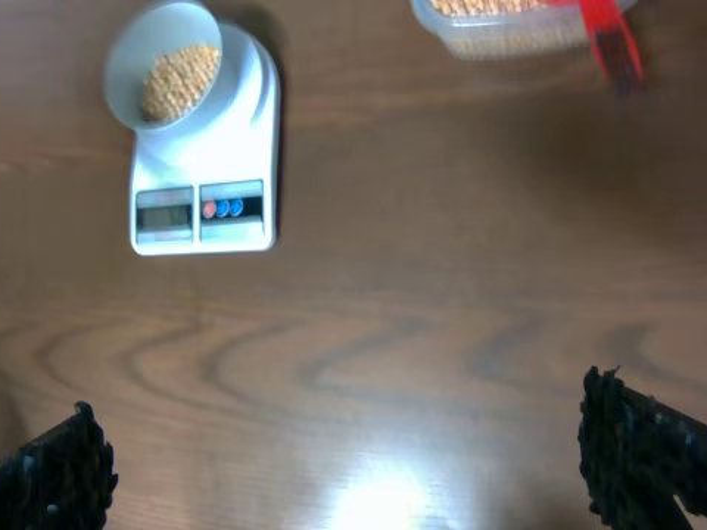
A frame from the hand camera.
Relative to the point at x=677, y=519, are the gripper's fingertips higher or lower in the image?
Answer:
The gripper's fingertips are higher in the image.
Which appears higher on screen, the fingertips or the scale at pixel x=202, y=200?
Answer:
In the picture, the scale at pixel x=202, y=200 appears higher than the fingertips.
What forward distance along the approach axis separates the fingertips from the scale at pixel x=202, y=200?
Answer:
Estimated 35.4 centimetres.
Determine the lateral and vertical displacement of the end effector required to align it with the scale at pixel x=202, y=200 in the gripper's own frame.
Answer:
In the gripper's own frame, pointing the fingers straight at the scale at pixel x=202, y=200 calls for a shift of 11.8 centimetres to the left and 6.1 centimetres down.
